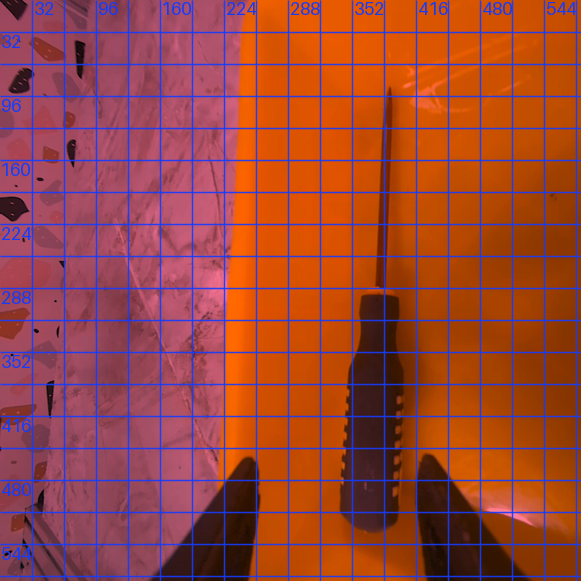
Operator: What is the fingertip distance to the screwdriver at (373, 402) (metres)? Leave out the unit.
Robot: 0.038
